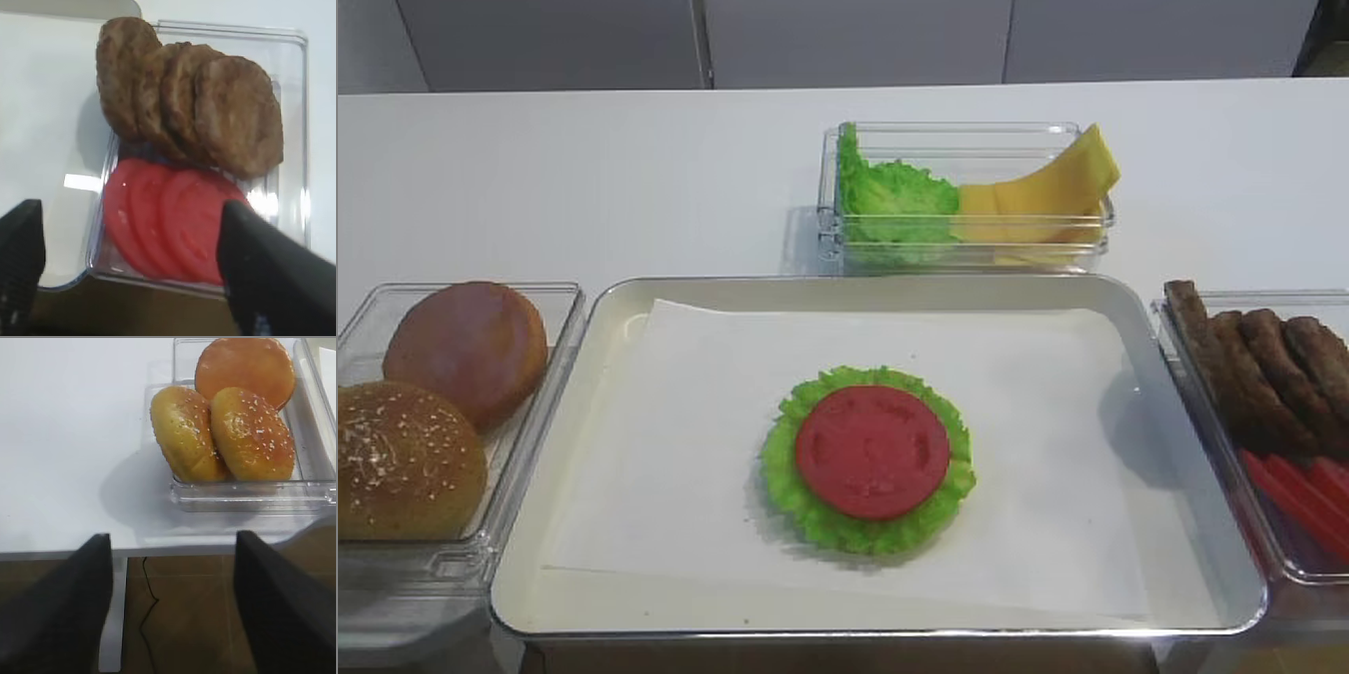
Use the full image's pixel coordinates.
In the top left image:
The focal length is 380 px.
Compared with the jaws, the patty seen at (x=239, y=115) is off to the right.
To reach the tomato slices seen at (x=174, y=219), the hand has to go right.
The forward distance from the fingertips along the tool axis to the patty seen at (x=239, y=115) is 6.0 inches.
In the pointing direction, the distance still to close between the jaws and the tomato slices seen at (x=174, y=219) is 4.1 inches.
